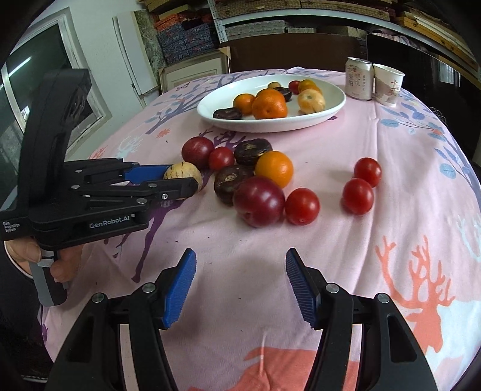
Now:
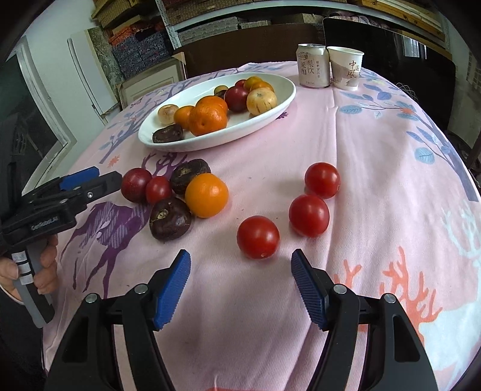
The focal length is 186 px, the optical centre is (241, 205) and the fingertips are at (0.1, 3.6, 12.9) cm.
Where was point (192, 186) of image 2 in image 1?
[263, 158]
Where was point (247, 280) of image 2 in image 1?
[304, 242]
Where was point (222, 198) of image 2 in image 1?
[289, 173]
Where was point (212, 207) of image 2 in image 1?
[279, 178]
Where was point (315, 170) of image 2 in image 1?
[363, 162]
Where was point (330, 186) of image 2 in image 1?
[374, 177]
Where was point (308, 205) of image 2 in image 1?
[360, 187]
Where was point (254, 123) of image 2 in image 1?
[310, 118]
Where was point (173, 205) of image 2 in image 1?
[242, 171]
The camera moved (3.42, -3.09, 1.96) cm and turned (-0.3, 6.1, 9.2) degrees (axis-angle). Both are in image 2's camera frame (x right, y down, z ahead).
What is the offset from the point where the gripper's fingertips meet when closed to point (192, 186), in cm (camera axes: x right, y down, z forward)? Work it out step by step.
In image 1: (263, 158)
Lens distortion: small
Without the rotation = (263, 158) rotated by (0.3, -6.1, -9.2) degrees = (235, 156)
Shift in x = 235 − 192 = 43 px
Pixels from centre = 235 − 241 = -6 px
Depth = (focal length × move right − pixels from centre × move ahead) / shift = (186 × 3.42 − (-6) × 1.96) / 43 = (636.12 − (-11.76)) / 43 = 647.88 / 43 = 15.1 cm
Right of the camera = (x − centre x) × depth / focal length = (192 − 241) × 15.1 / 186 = -4.0 cm
Down from the camera = (y − centre y) × depth / focal length = (186 − 205) × 15.1 / 186 = -1.5 cm
From the fingertips = (right, down, depth) − fingertips = (-4.0, -1.5, 15.1) − (0.1, 3.6, 12.9) = (-4.1, -5.1, 2.2) cm
Would the fingertips close on that exact spot? no
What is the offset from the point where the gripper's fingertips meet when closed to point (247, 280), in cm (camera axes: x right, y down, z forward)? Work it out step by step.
In image 1: (304, 242)
Lens distortion: small
Without the rotation = (304, 242) rotated by (0.3, -6.1, -9.2) degrees = (287, 231)
Shift in y = 231 − 280 = -49 px
Pixels from centre = 231 − 205 = 26 px
Depth = (focal length × move down − pixels from centre × move ahead) / shift = (186 × (-3.09) − 26 × 1.96) / (-49) = (-574.74 − 50.96) / (-49) = -625.7 / (-49) = 12.8 cm
Right of the camera ≈ 0.4 cm
Down from the camera ≈ 5.5 cm
From the fingertips = (right, down, depth) − fingertips = (0.4, 5.5, 12.8) − (0.1, 3.6, 12.9) = (0.3, 1.9, -0.1) cm
Would the fingertips close on that exact spot? maybe
